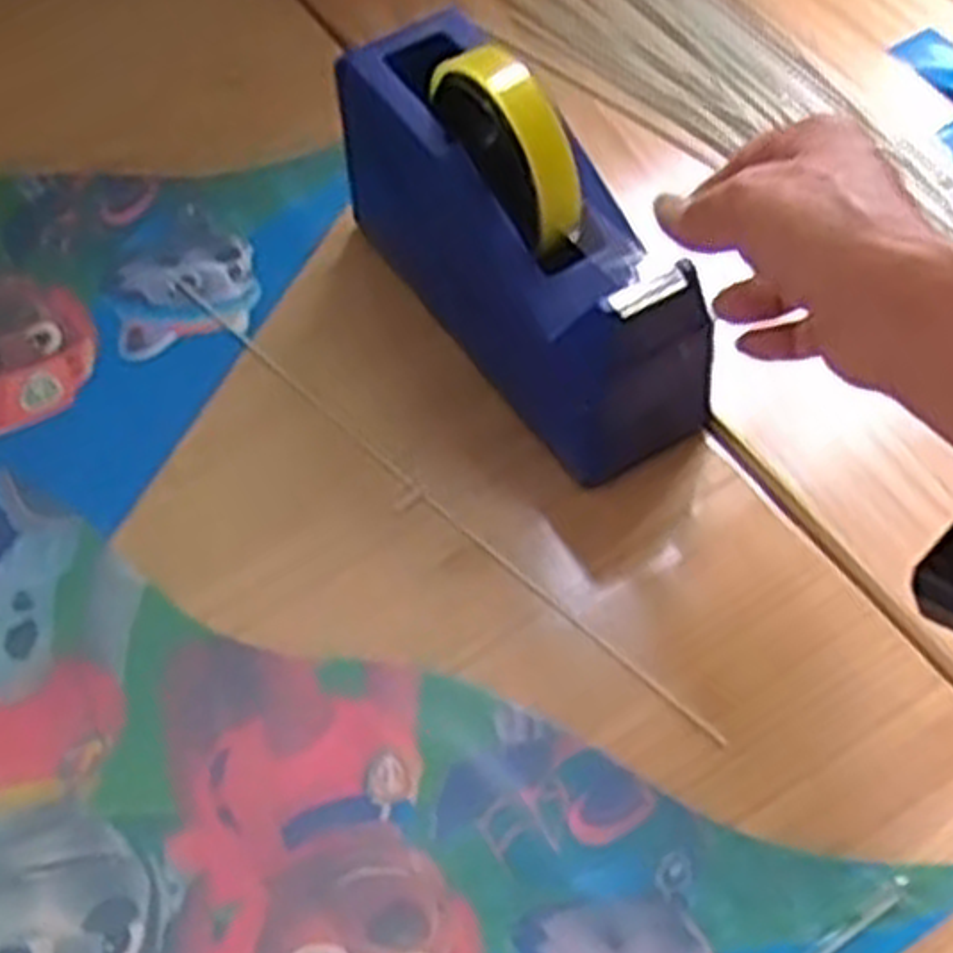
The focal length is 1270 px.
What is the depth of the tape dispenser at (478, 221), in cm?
54.3
